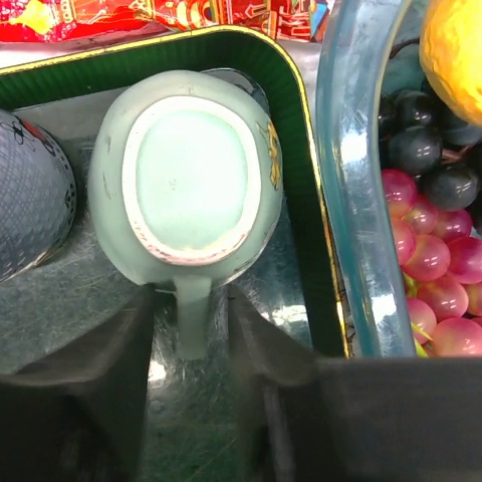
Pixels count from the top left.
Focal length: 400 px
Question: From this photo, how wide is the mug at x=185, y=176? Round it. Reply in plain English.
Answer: To fit around the mug at x=185, y=176, the fingers should spread 0.06 meters.

